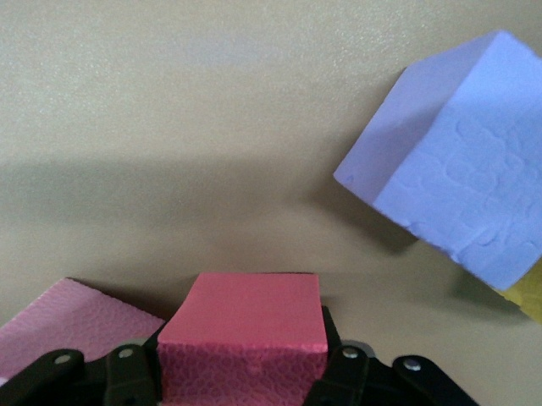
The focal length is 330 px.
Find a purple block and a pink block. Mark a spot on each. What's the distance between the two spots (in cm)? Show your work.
Purple block: pixel (445, 160), depth ≈ 9.6 cm
Pink block: pixel (243, 342), depth ≈ 11.3 cm
Difference in the image plane ≈ 8.6 cm
Depth difference = 11.3 − 9.6 = 1.7 cm
Total distance = √(difference in the image plane² + depth difference²) = √(8.6² + 1.7²) = 8.8 cm
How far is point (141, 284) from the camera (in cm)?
16.9
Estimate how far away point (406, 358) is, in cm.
10.9
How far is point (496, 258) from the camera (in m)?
0.106
